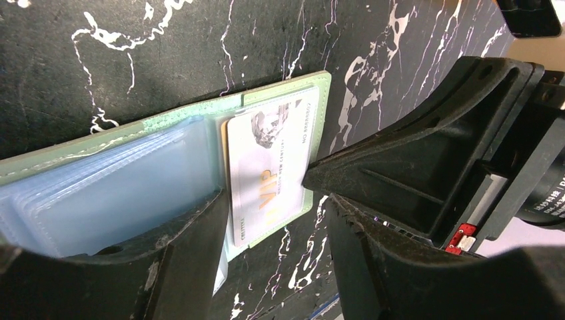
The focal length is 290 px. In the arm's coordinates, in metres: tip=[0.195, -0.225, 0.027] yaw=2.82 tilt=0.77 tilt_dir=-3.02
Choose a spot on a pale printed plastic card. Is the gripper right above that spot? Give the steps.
Pale printed plastic card: pixel (269, 133)
Going straight down, the gripper lands at: (257, 185)
Gap right in the picture ~ 0.009 m
Gap up in the picture ~ 0.028 m
Picture right, in the arm's axes = (cos(yaw), sin(yaw)) = (cos(2.82), sin(2.82)) = (-0.949, 0.316)
Picture up, in the arm's axes = (-sin(yaw), cos(yaw)) = (-0.316, -0.949)
Move = gap right * picture right + gap up * picture up = 0.009 * (-0.949, 0.316) + 0.028 * (-0.316, -0.949) = (-0.017, -0.024) m
Goal = tip + move = (0.195, -0.225) + (-0.017, -0.024) = (0.178, -0.249) m
Length of the move = sqrt((-0.017)**2 + (-0.024)**2) = 0.029 m
Lined up (within 0.02 m)? 0.029 >= 0.02, so no
